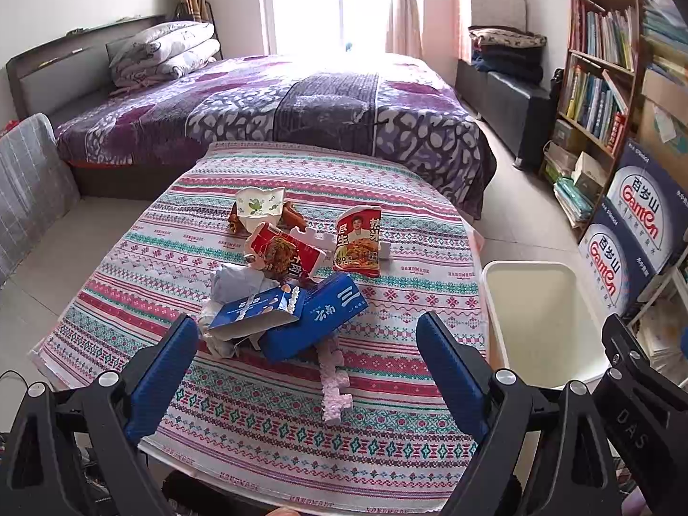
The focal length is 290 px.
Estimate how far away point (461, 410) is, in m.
0.07
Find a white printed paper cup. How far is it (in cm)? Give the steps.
Location: (258, 204)
Opposite edges: (236, 209), (282, 211)
Apparent span = √((282 − 236)² + (211 − 209)²) = 46 px
Actual span ≈ 7.5 cm
Depth = focal length × actual span / apparent span = 290 × 7.5 / 46 = 47.3 cm
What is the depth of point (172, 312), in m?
0.35
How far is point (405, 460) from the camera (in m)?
0.21
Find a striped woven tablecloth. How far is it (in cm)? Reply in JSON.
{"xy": [266, 428], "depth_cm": 24.7}
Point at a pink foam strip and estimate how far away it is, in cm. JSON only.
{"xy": [337, 382], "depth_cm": 25.8}
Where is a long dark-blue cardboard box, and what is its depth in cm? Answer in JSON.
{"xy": [317, 317], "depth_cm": 28.8}
